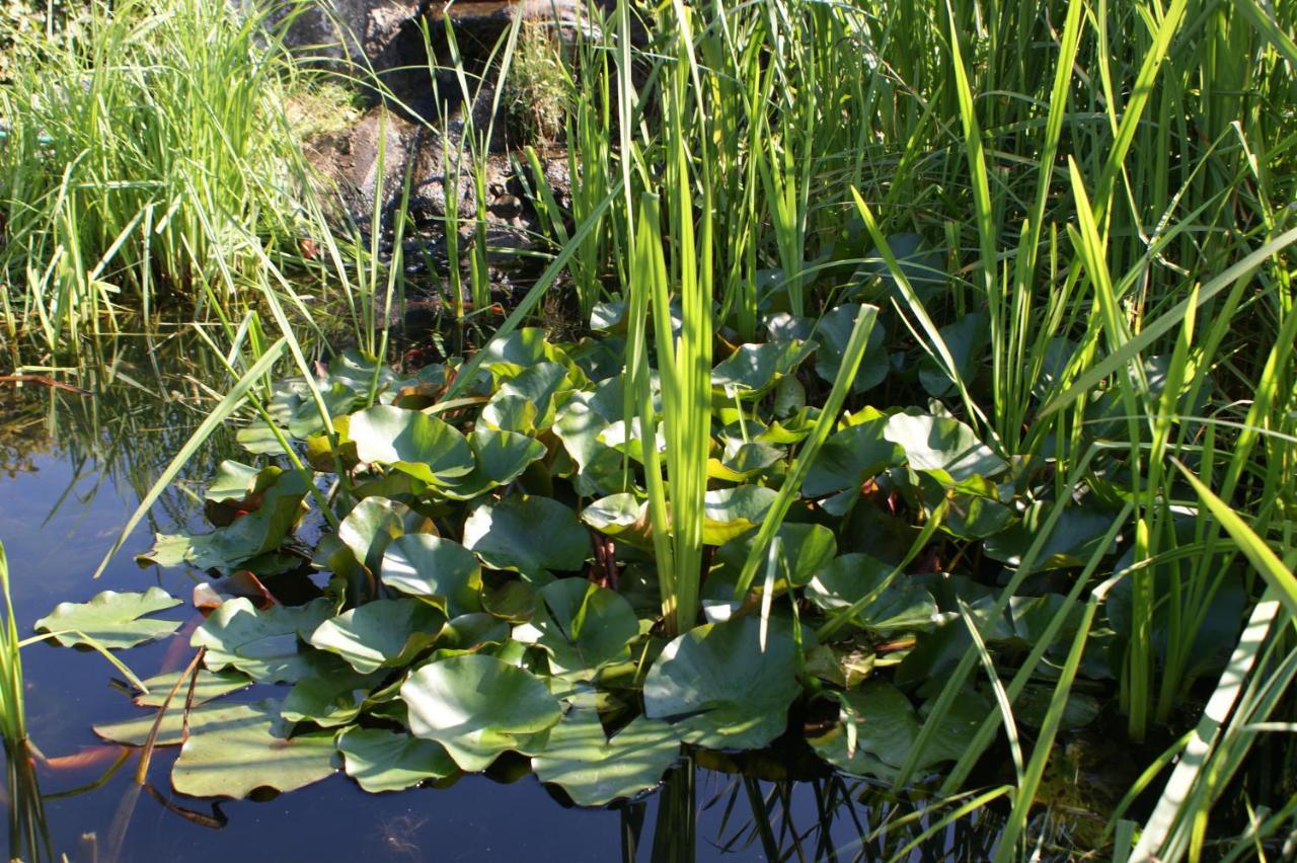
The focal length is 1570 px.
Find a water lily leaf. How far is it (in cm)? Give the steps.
Location: (240, 528)
Endpoints: (142, 562), (306, 491)
Span in pixels = sqrt((306 - 142)^2 + (562 - 491)^2) = 179 px
Actual span: about 24.5 cm
Depth = focal length * actual span / span in pixels = 1570 * 24.5 / 179 = 214.9 cm
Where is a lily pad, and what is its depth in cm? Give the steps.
Location: (249, 755)
Endpoints: (176, 760), (334, 750)
Span in pixels = sqrt((334 - 176)^2 + (760 - 750)^2) = 158 px
Actual span: about 17.7 cm
Depth = focal length * actual span / span in pixels = 1570 * 17.7 / 158 = 175.9 cm
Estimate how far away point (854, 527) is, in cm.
201.8
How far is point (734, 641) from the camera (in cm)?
181.7
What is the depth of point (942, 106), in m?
2.509
